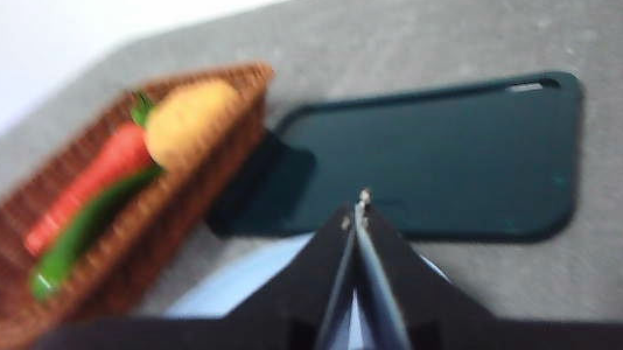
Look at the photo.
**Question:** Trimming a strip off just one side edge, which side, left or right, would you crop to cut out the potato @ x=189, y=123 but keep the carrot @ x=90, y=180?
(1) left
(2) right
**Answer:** 2

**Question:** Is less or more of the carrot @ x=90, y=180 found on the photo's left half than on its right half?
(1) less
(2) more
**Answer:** 2

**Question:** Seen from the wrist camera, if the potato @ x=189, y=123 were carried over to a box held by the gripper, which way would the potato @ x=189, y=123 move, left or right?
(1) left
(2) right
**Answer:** 2

